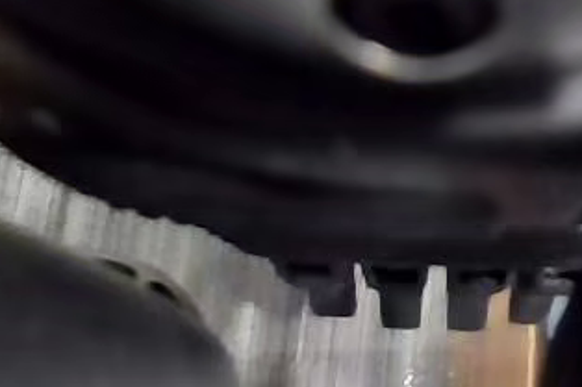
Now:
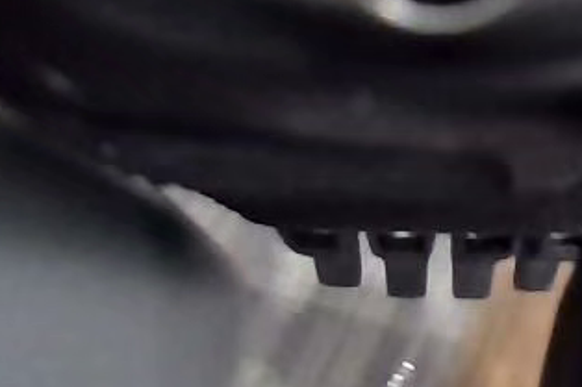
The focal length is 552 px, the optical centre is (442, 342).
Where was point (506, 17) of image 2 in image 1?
moved
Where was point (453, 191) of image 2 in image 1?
on the gripper
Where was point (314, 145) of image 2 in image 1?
on the gripper
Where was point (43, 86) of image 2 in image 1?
on the gripper
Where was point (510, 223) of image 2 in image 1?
on the gripper
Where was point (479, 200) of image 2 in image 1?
on the gripper
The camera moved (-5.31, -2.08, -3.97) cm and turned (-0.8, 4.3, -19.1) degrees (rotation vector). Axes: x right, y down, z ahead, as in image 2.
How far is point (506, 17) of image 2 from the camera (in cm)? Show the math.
Same point in image 1: it moved, so can't triangulate
Depth ≈ 4.2 cm
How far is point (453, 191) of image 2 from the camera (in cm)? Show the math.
Same point in image 1: it moves with the camera, so can't triangulate
Depth ≈ 5.9 cm
